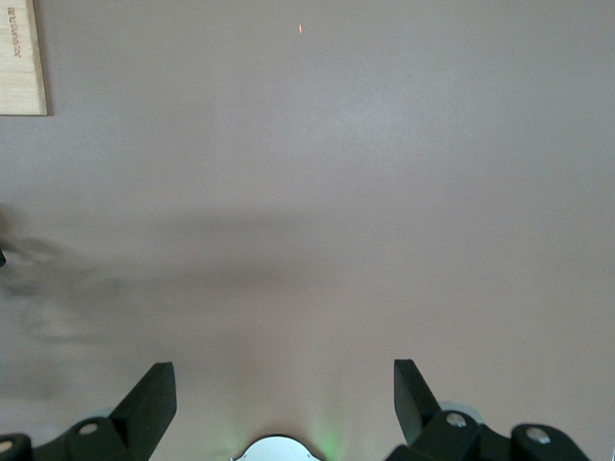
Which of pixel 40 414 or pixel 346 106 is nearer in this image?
pixel 346 106

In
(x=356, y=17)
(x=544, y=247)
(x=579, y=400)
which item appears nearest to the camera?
(x=356, y=17)

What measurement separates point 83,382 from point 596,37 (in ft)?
3.556

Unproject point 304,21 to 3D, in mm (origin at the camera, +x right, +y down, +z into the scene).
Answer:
(-9, -332, 582)

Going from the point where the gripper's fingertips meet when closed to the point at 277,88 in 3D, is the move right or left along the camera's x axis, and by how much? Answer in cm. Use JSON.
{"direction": "left", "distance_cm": 4.2}

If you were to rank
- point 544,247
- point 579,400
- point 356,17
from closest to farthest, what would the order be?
point 356,17 < point 544,247 < point 579,400

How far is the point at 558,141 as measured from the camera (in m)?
0.618

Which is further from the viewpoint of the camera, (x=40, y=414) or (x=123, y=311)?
(x=40, y=414)

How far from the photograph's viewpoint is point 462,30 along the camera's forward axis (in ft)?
1.914

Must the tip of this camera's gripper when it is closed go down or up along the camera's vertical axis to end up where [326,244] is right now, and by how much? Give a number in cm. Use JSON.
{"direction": "up", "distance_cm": 3.8}

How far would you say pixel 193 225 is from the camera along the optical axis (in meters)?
0.650

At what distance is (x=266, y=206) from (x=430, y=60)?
1.176ft

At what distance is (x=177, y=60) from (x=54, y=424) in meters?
0.736

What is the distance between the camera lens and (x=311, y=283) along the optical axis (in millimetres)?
671

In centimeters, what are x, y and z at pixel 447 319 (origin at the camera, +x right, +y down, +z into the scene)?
(25.3, 16.1, 68.3)

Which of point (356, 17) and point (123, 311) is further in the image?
point (123, 311)

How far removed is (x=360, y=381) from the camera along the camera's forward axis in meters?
0.711

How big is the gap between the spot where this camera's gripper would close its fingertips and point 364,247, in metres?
0.505

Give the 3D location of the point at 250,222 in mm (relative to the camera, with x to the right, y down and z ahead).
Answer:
(-104, -17, 649)

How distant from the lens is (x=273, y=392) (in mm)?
717

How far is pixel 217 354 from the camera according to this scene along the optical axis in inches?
27.58

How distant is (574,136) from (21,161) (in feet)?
3.065

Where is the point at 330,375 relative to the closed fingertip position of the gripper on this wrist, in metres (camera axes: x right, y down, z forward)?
(0.049, 0.214, 0.544)

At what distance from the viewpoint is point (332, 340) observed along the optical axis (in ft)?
2.276

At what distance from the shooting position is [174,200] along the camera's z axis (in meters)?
0.641

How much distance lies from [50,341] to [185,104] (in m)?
0.514

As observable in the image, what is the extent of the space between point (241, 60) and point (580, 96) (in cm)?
55.6
